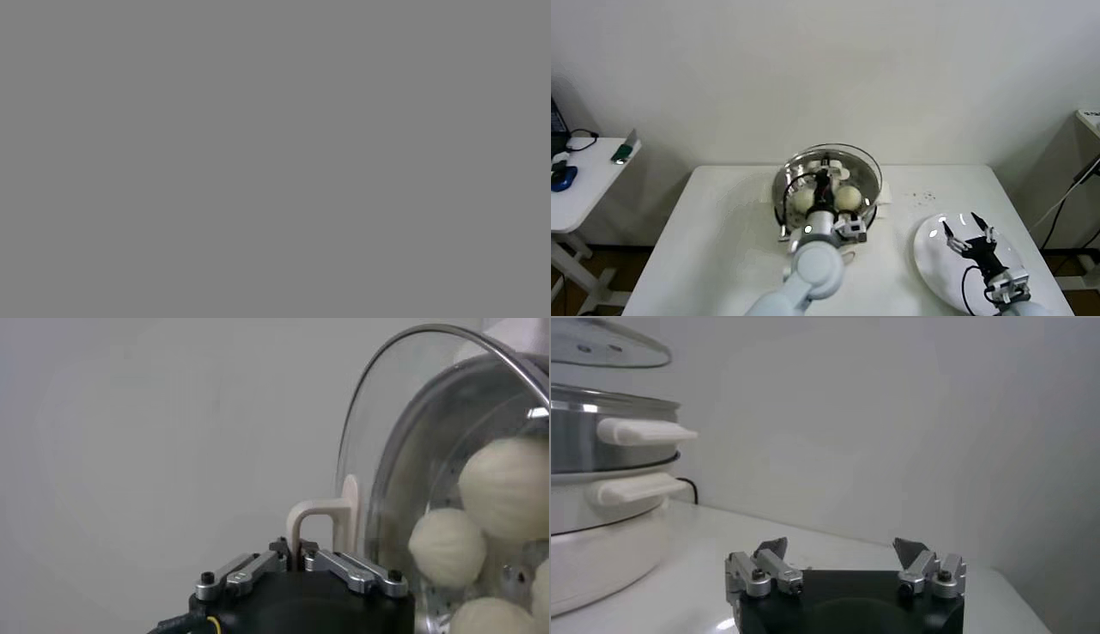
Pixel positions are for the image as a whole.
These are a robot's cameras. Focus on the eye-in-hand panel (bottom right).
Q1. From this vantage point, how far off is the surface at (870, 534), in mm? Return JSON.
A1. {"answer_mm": 572}

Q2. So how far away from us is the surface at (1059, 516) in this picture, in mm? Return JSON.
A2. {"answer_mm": 498}

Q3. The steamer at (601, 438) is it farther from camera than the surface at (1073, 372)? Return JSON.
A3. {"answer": false}

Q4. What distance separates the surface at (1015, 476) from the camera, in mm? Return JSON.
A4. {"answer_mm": 500}

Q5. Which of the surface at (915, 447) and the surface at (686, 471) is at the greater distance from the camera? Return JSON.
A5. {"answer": "surface at (686, 471)"}

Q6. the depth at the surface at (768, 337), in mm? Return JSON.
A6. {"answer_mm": 545}

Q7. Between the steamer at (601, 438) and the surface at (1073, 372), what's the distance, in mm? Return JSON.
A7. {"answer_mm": 654}

